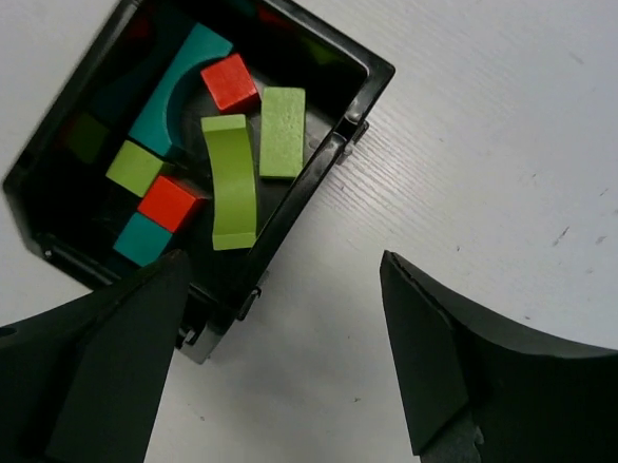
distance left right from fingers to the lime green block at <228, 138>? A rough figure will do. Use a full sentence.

The TCP must translate sideways to align with the lime green block at <228, 138>, by 36 millimeters left.

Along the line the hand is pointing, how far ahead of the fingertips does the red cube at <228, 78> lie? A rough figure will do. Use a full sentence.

Projected onto the approach axis, the distance from the fingertips to the red cube at <228, 78> comes to 121 millimeters.

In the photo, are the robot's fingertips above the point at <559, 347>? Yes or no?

Yes.

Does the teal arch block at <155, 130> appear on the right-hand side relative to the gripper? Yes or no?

No.

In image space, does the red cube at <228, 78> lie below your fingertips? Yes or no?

No.

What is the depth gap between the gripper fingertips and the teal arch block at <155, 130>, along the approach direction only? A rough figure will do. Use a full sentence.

Along the tool axis, the teal arch block at <155, 130> sits beyond the tool tip by 99 millimeters.

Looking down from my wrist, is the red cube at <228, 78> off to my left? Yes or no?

Yes.

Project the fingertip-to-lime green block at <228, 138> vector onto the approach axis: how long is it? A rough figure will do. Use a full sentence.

The forward distance from the fingertips along the tool axis to the lime green block at <228, 138> is 98 millimeters.

